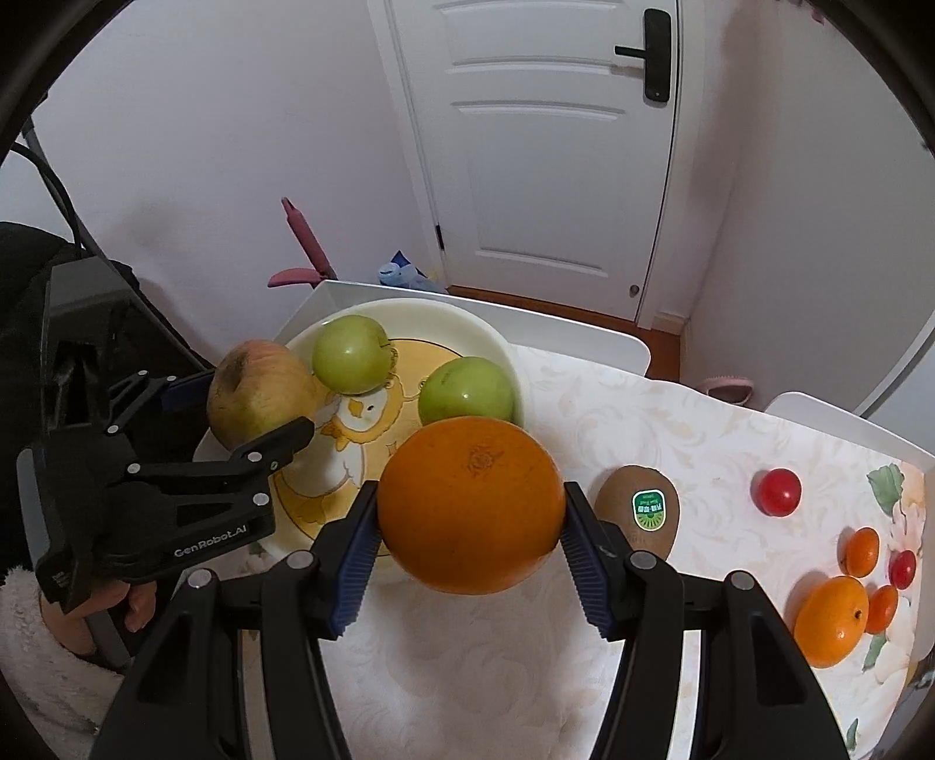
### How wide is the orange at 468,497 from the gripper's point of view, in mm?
about 55 millimeters

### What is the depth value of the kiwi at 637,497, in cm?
about 15.6 centimeters

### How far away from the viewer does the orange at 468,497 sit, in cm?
about 8.9 centimeters

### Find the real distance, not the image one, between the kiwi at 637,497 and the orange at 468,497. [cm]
about 10.9 centimeters

